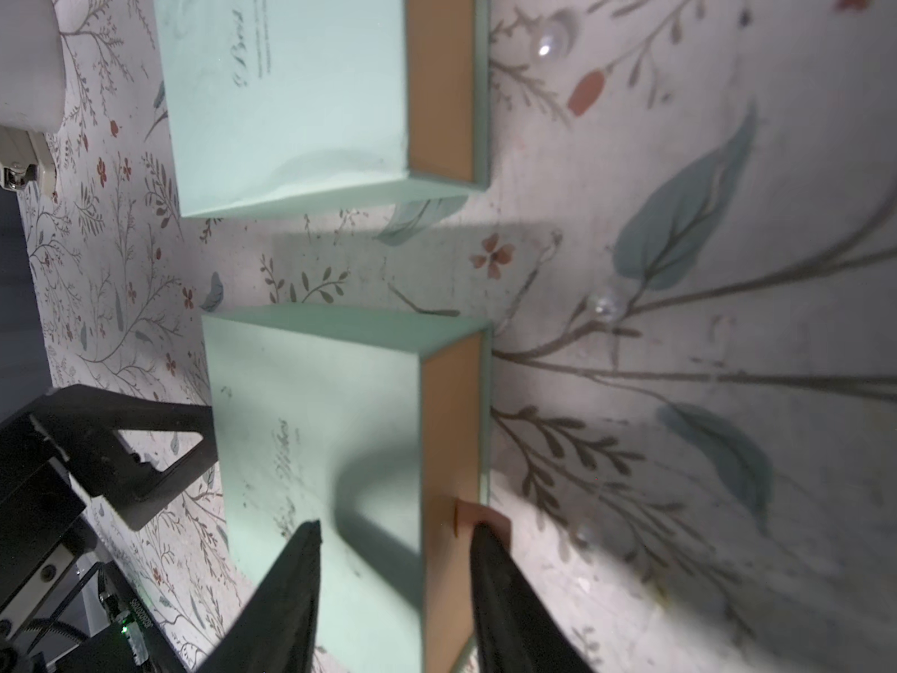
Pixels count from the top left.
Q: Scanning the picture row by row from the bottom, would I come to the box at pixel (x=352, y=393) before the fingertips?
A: No
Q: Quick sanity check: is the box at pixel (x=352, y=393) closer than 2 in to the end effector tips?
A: Yes
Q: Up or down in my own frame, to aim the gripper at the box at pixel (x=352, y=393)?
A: Up
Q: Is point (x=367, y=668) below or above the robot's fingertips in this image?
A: Below
